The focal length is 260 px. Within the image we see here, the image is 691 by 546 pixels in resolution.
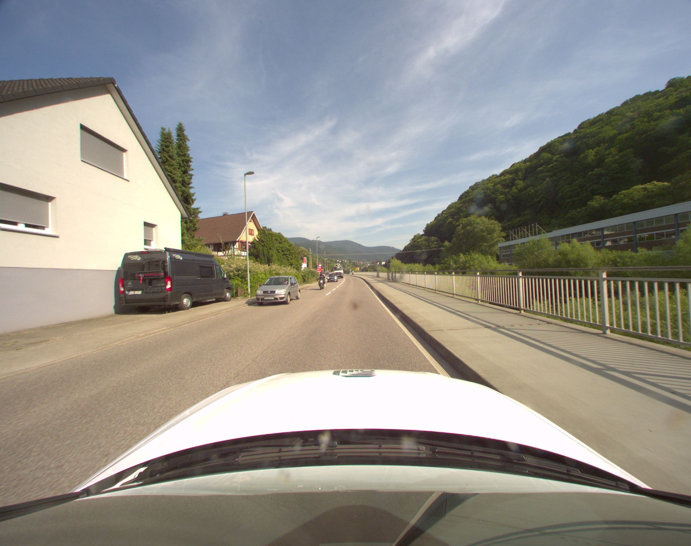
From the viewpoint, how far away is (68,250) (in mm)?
8668

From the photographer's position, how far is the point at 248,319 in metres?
8.73

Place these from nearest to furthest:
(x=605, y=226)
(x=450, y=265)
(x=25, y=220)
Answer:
(x=25, y=220) < (x=605, y=226) < (x=450, y=265)

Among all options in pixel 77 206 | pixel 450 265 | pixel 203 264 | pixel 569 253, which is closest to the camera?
pixel 77 206

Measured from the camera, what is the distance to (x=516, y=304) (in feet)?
24.2

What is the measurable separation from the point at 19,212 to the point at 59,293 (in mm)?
2555

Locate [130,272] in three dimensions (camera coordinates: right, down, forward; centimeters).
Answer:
(-852, 2, 1001)

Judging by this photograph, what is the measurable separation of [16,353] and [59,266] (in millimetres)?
4668

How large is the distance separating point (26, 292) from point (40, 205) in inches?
108

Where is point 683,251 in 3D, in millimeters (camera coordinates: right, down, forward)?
(30202, -1781, 23456)

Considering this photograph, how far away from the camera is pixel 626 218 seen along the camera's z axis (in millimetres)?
49854

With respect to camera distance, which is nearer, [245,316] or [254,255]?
[245,316]

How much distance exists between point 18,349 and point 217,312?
515cm

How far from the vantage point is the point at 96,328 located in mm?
7596

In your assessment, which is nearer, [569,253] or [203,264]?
[203,264]

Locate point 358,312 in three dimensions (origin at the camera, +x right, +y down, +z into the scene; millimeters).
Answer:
(303, 1544, 9941)

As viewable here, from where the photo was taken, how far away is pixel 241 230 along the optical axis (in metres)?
37.9

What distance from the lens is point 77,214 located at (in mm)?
8990

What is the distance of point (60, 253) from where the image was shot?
8.43 meters

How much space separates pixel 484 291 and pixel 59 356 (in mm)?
11180

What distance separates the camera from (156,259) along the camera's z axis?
994 centimetres

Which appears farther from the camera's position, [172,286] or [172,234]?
[172,234]

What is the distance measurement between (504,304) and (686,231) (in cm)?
3112
